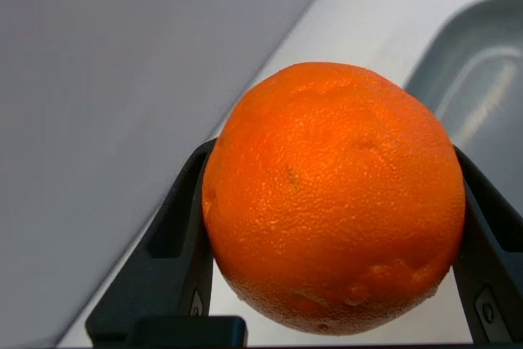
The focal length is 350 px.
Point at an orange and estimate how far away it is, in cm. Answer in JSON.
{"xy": [333, 184], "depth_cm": 6.9}
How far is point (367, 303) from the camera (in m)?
0.073
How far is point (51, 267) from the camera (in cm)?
21.3
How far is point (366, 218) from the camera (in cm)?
6.9
